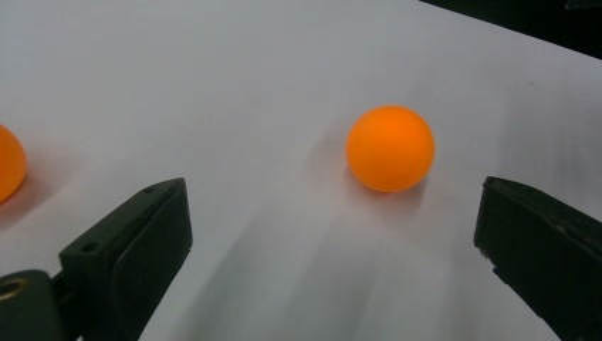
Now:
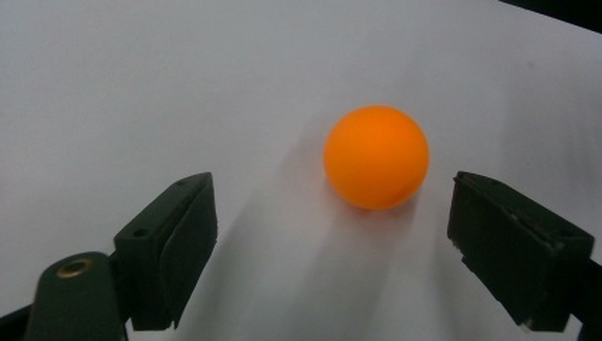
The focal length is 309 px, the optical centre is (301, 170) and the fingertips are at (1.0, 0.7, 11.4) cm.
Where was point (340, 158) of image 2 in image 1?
[360, 147]
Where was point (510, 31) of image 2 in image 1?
[511, 54]
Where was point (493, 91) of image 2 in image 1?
[495, 104]
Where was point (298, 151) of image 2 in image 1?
[322, 147]
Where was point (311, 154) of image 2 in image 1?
[333, 150]
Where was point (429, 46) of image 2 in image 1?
[438, 64]
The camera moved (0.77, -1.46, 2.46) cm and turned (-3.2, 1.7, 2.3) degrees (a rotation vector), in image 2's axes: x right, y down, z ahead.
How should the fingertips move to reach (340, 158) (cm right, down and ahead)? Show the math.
Same point in image 1: (360, 147)
Lens distortion: small
Corrected for the turn = (360, 147) rotated by (3.2, -1.7, -2.3) degrees = (350, 128)
Shift in y = 128 - 158 = -30 px
Pixels from centre = 128 - 170 = -42 px
Depth = (focal length × move down - pixels from centre × move ahead) / shift = (309 × (-1.46) - (-42) × 2.46) / (-30) = (-451.14 - (-103.32)) / (-30) = -347.82 / (-30) = 11.6 cm
Right of the camera = (x - centre x) × depth / focal length = (340 - 301) × 11.6 / 309 = 1.5 cm
Down from the camera = (y - centre y) × depth / focal length = (158 - 170) × 11.6 / 309 = -0.5 cm
Offset = (right, down, depth) - fingertips = (1.5, -0.5, 11.6) - (1.0, 0.7, 11.4) = (0.5, -1.2, 0.2) cm
Is that point where the fingertips would close? maybe
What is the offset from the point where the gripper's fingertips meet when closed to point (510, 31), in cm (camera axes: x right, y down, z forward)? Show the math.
Same point in image 1: (511, 54)
Lens distortion: small, but the parallax is too slight for a reliable depth
Depth ≈ 23.4 cm
Right of the camera ≈ 16.0 cm
Down from the camera ≈ -10.6 cm
Offset = (right, down, depth) - fingertips = (16.0, -10.6, 23.4) - (1.0, 0.7, 11.4) = (15.0, -11.3, 12.0) cm
Is that point where the fingertips would close? no
